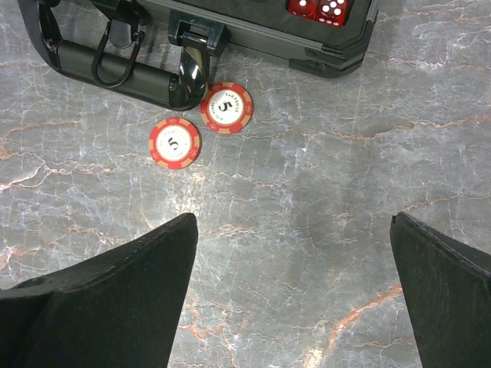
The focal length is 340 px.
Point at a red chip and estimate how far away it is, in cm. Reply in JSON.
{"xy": [225, 106], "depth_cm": 25.6}
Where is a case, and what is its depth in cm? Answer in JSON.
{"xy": [211, 19], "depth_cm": 20.9}
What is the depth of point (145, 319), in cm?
9.8
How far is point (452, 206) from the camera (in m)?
0.25
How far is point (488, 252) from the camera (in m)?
0.25
